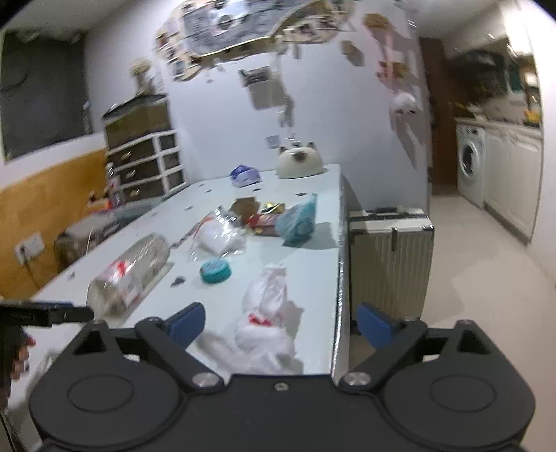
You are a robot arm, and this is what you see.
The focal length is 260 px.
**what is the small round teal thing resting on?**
the white table

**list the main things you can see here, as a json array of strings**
["white table", "black gripper fingers", "crumpled clear plastic", "small round teal object", "blue packet", "white front-loading washing machine", "white cabinets", "stack of dark drawers"]

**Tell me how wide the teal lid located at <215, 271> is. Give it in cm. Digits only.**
5.1

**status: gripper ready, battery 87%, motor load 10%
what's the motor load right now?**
the motor load is 10%.

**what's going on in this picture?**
a black gripper is held open at the near end of a long white table scattered with plastic wrappers and small items, with a washing machine and white cabinets in the background.

